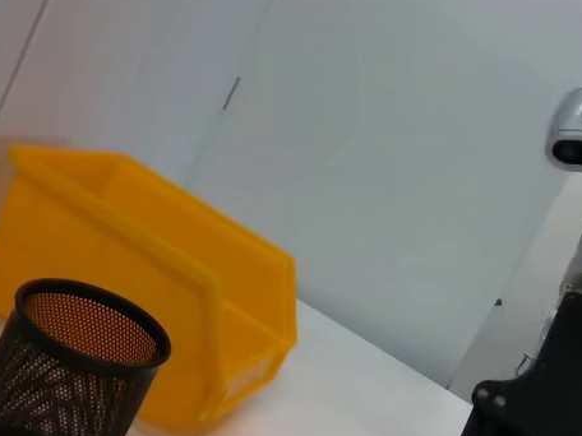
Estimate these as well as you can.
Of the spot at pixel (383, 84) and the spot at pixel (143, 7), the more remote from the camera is the spot at pixel (383, 84).
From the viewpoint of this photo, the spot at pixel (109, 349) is 17.3 inches away.
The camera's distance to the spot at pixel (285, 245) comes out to 37.6 inches.
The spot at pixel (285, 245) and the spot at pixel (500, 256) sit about 10.1 inches from each other.
